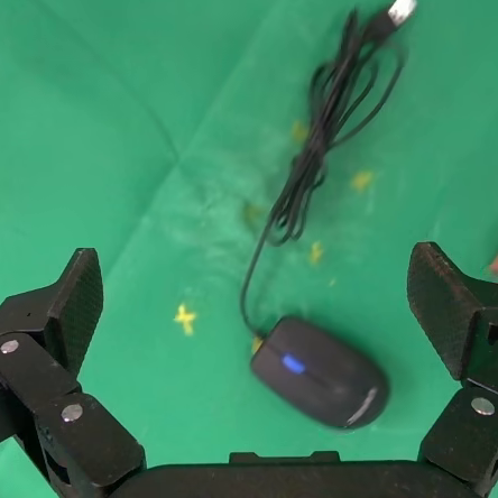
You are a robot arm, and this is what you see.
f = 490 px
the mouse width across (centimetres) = 5.8
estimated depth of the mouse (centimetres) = 34.2
